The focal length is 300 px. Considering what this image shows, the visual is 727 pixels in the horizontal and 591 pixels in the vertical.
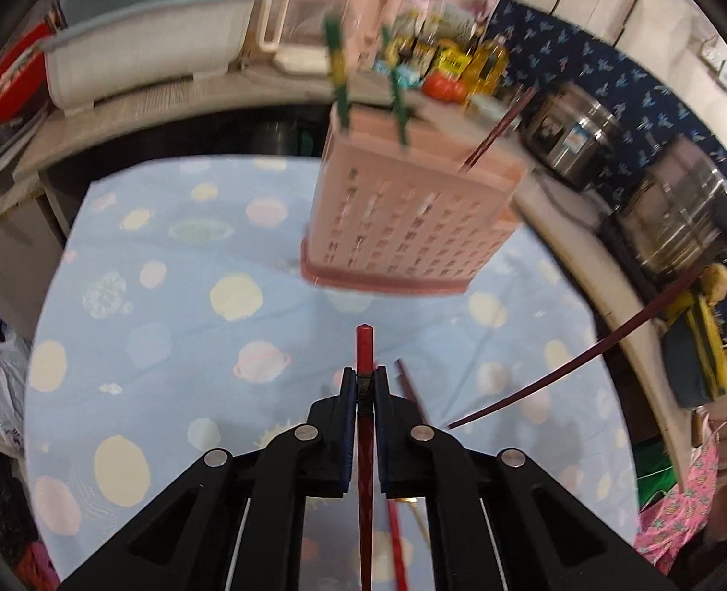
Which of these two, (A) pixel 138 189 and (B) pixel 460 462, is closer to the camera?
(B) pixel 460 462

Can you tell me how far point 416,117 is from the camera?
565mm

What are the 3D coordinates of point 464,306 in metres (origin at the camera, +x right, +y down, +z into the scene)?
(0.110, 0.012, 0.307)

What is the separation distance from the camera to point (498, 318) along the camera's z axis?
0.31 meters

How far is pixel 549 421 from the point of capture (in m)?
0.25

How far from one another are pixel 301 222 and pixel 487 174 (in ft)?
0.65

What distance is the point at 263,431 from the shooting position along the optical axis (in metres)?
0.18

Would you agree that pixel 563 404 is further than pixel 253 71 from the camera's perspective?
No

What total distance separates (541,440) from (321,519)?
0.23 metres

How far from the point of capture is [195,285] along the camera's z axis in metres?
0.23

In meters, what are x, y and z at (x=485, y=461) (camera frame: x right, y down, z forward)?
(0.030, 0.041, 0.060)

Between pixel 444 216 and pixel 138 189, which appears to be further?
pixel 138 189

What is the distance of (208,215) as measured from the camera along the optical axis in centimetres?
27.9

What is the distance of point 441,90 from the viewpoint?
24.87 inches

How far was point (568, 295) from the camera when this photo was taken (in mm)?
396

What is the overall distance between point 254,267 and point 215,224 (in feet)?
0.24

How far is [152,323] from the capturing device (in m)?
0.20

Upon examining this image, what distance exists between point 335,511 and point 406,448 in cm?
15.3

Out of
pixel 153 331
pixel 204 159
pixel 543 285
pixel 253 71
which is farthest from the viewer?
pixel 253 71

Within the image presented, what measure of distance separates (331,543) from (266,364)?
0.14 m

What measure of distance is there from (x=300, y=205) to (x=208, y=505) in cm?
32.1

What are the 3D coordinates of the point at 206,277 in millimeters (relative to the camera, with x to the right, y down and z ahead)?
(-141, -16, 239)

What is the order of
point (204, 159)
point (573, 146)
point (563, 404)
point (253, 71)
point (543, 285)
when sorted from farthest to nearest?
point (573, 146) → point (253, 71) → point (543, 285) → point (204, 159) → point (563, 404)
